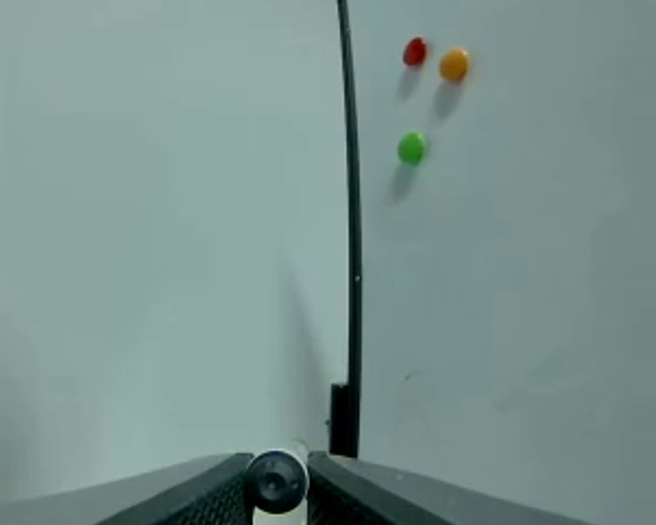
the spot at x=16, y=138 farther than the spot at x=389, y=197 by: 0.185 metres
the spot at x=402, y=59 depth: 0.322 metres
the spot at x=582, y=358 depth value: 0.162 metres
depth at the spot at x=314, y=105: 0.987 metres
